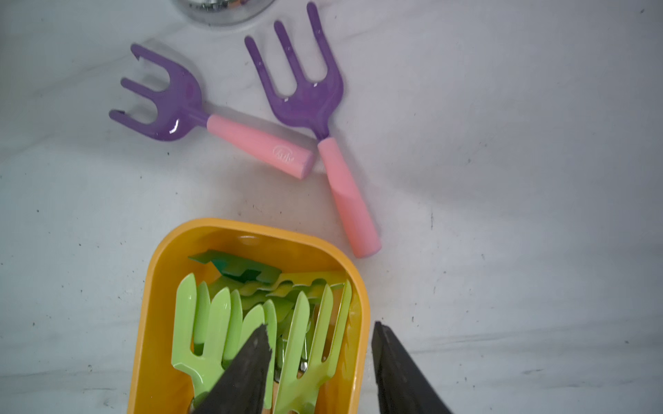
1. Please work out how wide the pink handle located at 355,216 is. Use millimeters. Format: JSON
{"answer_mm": 22}
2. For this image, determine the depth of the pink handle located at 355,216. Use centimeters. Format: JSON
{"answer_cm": 19.7}
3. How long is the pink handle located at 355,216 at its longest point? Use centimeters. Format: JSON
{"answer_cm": 10.2}
